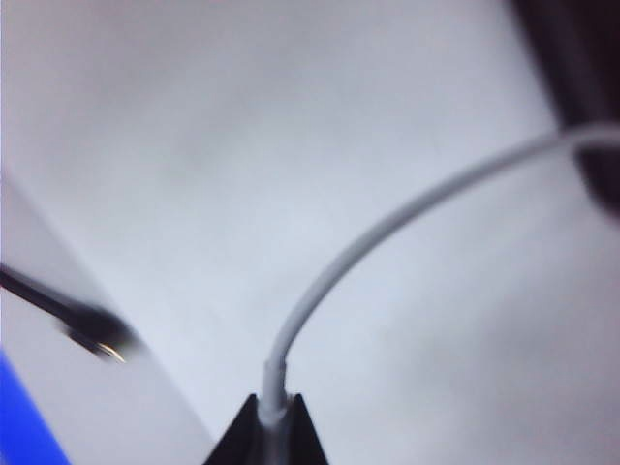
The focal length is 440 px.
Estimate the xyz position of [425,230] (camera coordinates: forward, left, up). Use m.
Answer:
(0.173, -0.043, 0.000)

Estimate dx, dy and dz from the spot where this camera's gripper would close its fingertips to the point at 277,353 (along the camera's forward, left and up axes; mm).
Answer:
(91, 7, -14)

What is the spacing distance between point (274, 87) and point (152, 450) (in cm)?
21.0

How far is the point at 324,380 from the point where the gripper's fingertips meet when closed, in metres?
0.094

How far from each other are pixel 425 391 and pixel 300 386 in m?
0.052

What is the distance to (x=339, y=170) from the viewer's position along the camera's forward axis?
0.179m

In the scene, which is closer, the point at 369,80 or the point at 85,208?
the point at 369,80

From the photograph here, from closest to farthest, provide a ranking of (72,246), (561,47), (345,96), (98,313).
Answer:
(561,47) < (345,96) < (72,246) < (98,313)

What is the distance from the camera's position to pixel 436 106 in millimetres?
169

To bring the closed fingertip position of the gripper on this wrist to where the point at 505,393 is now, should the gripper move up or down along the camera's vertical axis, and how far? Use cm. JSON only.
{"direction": "down", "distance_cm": 2.5}

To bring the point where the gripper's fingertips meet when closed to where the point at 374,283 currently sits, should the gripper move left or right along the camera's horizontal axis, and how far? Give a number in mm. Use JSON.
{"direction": "right", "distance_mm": 33}

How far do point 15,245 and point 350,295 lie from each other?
0.199 metres

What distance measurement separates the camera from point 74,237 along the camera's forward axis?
0.210 m

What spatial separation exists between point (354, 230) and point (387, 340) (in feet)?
0.153

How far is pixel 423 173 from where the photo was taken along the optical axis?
0.172m

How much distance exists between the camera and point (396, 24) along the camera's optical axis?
0.169 m

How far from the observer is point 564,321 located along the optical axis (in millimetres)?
164

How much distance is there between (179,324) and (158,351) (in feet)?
0.057

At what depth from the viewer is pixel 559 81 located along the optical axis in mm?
154

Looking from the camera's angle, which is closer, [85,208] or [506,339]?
[506,339]

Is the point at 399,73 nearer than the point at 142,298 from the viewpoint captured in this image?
Yes

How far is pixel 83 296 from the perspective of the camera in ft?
0.835

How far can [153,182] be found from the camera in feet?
0.650

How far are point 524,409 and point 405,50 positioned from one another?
0.144 meters

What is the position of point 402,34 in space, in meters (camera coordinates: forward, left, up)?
(0.168, -0.033, 0.075)

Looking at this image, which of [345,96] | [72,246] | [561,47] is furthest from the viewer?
[72,246]

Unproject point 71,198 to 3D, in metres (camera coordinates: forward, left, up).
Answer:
(0.209, 0.115, 0.016)
